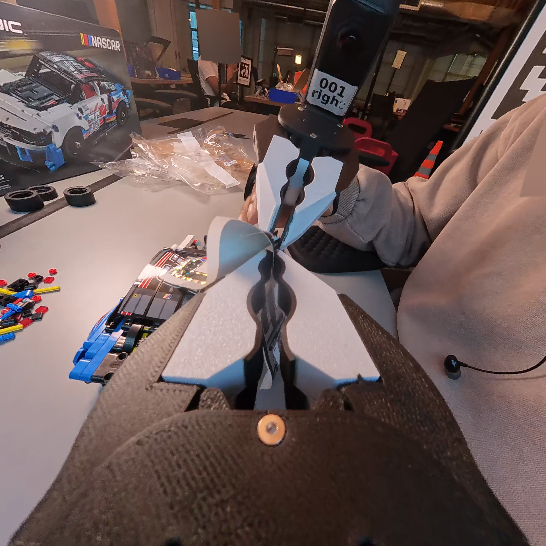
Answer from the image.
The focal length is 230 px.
The point at (508, 485) has a depth from the camera of 0.16m.
From where the picture was taken, the counter seen at (88, 242) is about 0.35m away.
How much farther the point at (389, 142) is than the point at (312, 229) from the camera: 0.81m.
The estimated depth of the point at (272, 366) from the camera is 0.21m.
